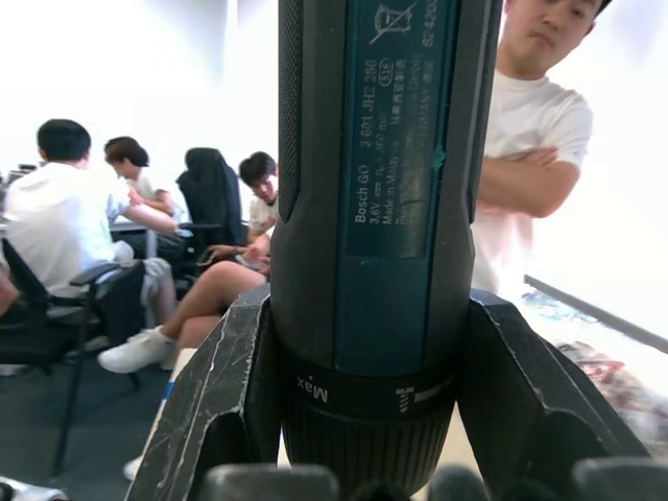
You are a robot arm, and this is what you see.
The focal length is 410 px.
<question>I need the actual distance from point [389, 405] to point [544, 198], not the on-screen one.
A) 876 millimeters B) 445 millimeters</question>
<answer>A</answer>
<question>I need the actual distance from point [296, 387] to point [338, 323], not the on-screen one.
A) 29 millimeters B) 18 millimeters</question>
<answer>B</answer>
<question>I need the actual distance from point [310, 91] to point [460, 400], not the on-screen one.
A) 11 millimeters B) 20 millimeters C) 65 millimeters D) 37 millimeters</question>
<answer>C</answer>
<question>Relative to point [338, 323], how far back does point [544, 198] sit?
A) 297 millimeters B) 477 millimeters C) 764 millimeters D) 185 millimeters</question>
<answer>C</answer>
<question>Judge whether point [296, 387] lies more than 98 millimeters away from the camera.
A) Yes B) No</question>
<answer>B</answer>
<question>Tell me if point [333, 128] is beyond 100 millimeters from the camera.
A) No B) Yes</question>
<answer>A</answer>
